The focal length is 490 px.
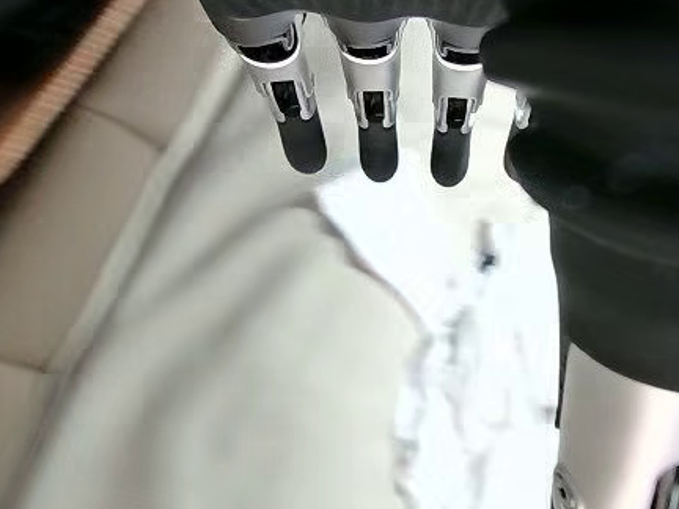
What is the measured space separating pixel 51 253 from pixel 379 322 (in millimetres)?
273

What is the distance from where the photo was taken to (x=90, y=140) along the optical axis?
0.470m

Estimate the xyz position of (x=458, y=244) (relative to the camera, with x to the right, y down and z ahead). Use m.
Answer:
(0.132, -0.012, 0.526)

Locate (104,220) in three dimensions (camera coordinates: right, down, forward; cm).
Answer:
(-19.9, -2.9, 45.7)

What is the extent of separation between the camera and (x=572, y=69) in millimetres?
51

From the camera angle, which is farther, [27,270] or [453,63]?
[27,270]

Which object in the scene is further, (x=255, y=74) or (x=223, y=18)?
(x=255, y=74)

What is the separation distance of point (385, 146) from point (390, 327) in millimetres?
281

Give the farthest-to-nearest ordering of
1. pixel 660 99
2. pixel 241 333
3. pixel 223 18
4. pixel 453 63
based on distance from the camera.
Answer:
pixel 241 333
pixel 453 63
pixel 223 18
pixel 660 99

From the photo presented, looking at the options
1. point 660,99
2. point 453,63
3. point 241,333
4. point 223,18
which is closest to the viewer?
point 660,99

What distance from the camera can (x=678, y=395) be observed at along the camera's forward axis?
6.0 cm

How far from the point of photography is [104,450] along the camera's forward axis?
1.217 feet

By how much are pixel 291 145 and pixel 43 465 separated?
1.124ft

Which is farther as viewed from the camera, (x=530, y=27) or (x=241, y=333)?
(x=241, y=333)

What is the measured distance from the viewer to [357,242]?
429 millimetres

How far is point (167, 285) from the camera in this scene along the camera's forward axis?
0.427 meters

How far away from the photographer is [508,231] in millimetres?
619

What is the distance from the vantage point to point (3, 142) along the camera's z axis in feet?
1.439

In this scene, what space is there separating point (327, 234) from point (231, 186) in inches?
3.92

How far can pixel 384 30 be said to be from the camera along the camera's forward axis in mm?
131

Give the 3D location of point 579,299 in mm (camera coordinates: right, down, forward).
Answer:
(34, 6, 65)

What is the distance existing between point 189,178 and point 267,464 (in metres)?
0.270

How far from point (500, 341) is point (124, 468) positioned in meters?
0.382
